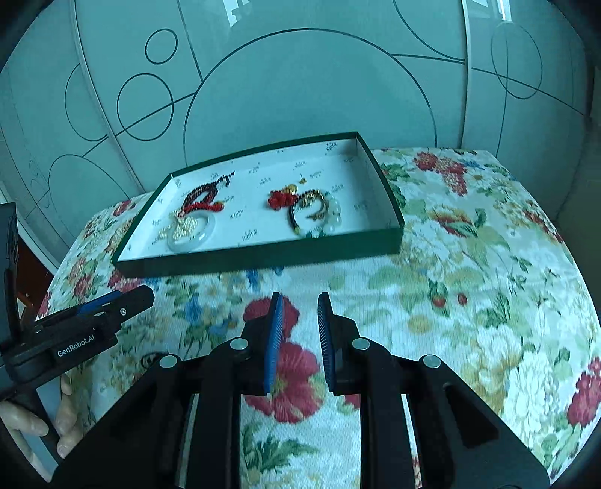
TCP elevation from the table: 4.8 centimetres
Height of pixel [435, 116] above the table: 4.5 centimetres
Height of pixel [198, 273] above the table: 0.0 centimetres
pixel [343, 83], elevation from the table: 10.8 centimetres
